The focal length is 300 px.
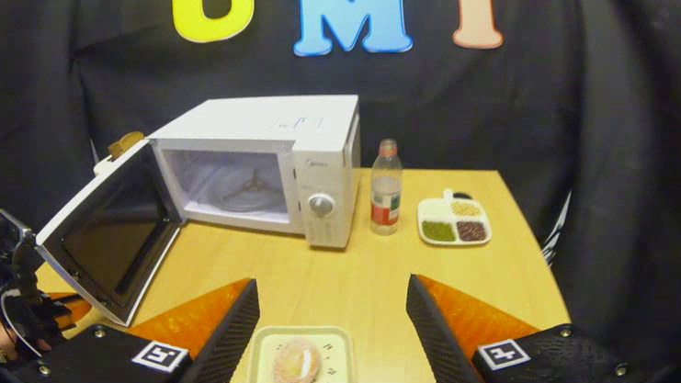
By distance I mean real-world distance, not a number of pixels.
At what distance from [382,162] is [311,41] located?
1.587 ft

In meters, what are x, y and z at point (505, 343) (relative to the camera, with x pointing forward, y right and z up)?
(0.076, 0.055, -0.060)

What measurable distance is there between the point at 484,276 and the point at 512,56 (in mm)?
678

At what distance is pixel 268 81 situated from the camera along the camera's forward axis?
2.614 ft

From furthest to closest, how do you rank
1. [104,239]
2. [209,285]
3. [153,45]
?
[153,45]
[209,285]
[104,239]

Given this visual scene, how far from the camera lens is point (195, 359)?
75 millimetres

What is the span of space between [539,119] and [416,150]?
16.77 inches

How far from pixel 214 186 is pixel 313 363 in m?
0.545

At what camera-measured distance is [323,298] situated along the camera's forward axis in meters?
0.474

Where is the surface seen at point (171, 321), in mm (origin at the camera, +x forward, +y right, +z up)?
(96, -68, -64)

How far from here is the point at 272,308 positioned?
1.493ft

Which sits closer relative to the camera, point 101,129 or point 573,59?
point 573,59

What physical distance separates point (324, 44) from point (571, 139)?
2.881 ft

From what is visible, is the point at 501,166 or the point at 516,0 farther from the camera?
the point at 501,166

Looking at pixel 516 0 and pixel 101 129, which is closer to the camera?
pixel 516 0

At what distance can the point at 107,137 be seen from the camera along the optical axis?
861 millimetres

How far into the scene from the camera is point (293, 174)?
50.9 centimetres

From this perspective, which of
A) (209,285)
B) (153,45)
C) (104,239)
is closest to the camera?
(104,239)

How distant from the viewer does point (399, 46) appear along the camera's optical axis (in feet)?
2.305

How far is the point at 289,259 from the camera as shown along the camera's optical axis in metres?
0.557

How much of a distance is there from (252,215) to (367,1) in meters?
0.684

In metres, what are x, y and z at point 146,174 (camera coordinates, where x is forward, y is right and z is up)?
(0.512, -0.399, 0.028)

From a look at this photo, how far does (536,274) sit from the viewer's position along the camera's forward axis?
45.1 cm
